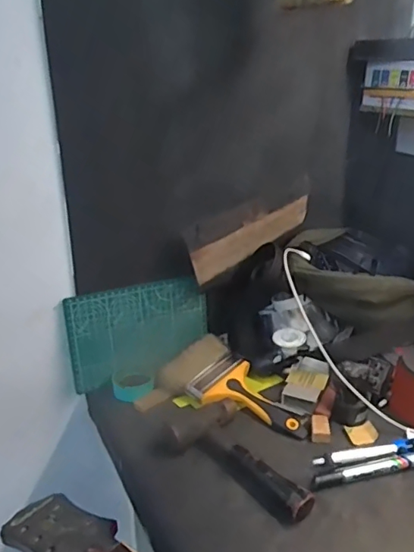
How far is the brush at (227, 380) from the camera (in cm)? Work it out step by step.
Edges: (163, 367), (306, 433)
Actual span across the view ≈ 23.0 cm
Span in the image = √((306 − 163)² + (433 − 367)²) = 157 px
Focal length ≈ 500 px
Depth = focal length × actual span / span in the image = 500 × 23.0 / 157 = 73.2 cm
